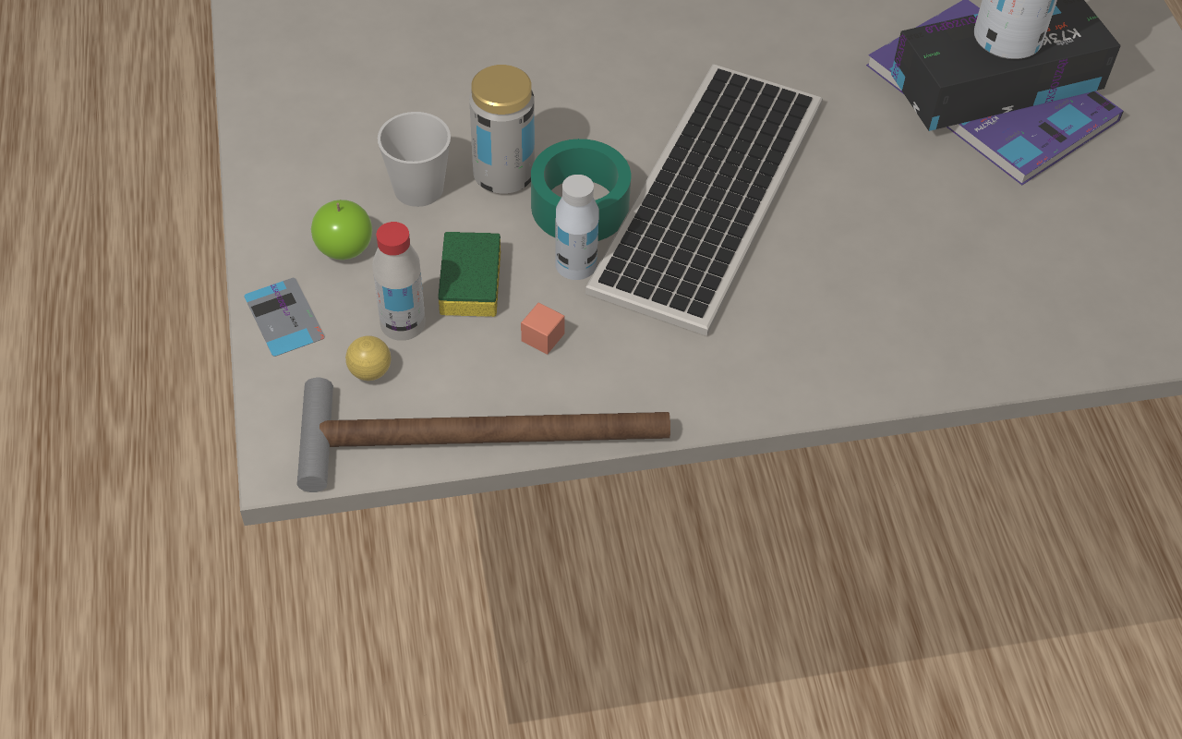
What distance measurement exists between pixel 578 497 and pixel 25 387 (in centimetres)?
91.7

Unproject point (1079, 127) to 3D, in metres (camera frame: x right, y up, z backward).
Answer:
(0.531, 0.264, -1.716)

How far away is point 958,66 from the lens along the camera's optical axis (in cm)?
167.5

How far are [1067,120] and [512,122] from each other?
0.618m

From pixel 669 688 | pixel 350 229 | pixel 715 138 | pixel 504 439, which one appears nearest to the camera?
pixel 504 439

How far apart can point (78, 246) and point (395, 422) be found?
4.899ft

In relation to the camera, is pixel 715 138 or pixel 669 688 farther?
pixel 669 688

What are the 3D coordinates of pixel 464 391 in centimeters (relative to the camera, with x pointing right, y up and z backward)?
(-12.0, -2.1, -150.2)

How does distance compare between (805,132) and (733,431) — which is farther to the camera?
(805,132)

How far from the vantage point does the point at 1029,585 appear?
2377 mm

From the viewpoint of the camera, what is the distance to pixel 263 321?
60.85 inches

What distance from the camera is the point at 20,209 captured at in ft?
9.130

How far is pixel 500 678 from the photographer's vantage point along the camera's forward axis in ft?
7.428

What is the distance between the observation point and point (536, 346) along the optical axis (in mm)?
1531

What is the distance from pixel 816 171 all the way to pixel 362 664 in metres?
1.035

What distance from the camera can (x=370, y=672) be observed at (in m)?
2.264

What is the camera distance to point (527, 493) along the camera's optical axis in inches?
96.58
